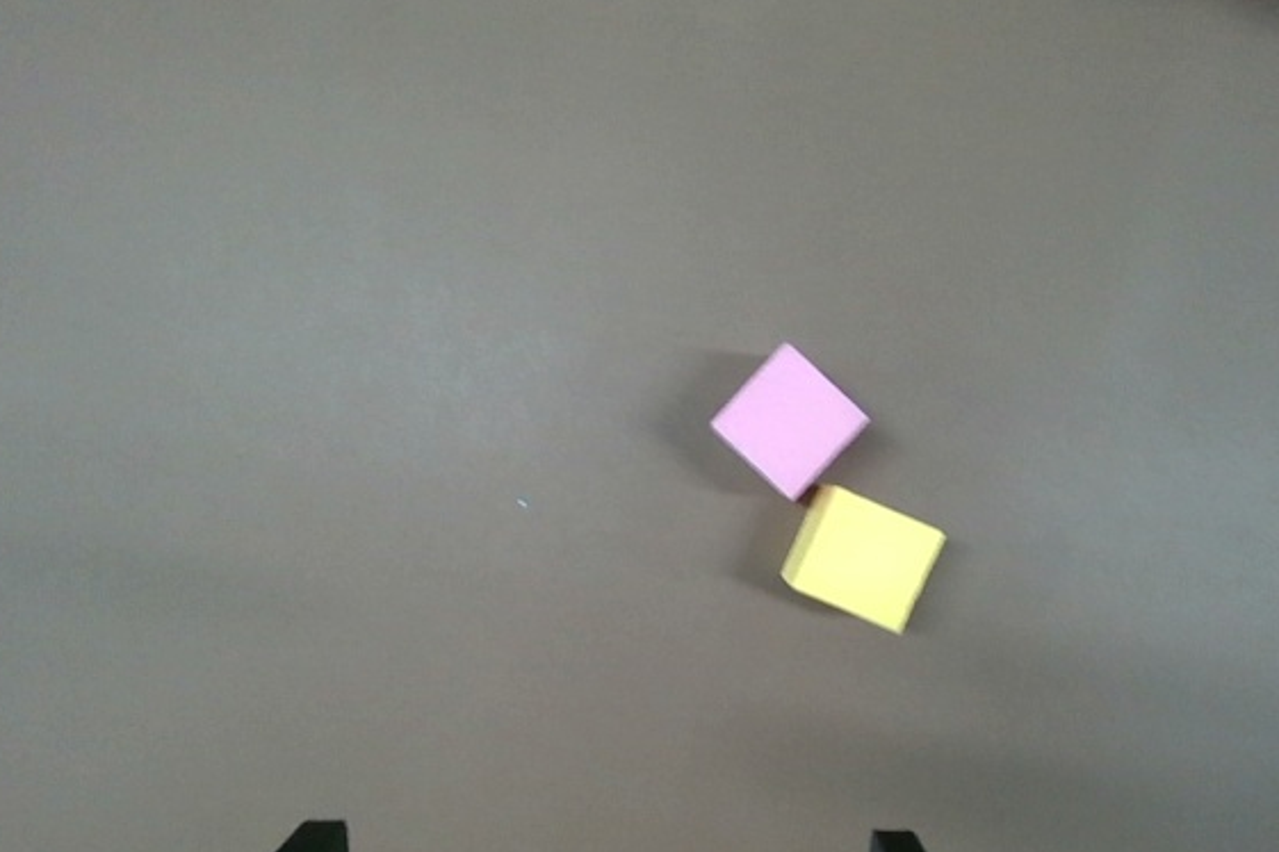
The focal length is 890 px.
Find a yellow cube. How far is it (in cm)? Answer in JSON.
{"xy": [865, 556], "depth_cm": 47.6}
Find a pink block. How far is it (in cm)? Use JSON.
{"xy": [789, 418], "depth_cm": 46.8}
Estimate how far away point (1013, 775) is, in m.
0.541
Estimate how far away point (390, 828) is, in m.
0.558
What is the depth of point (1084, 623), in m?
0.533
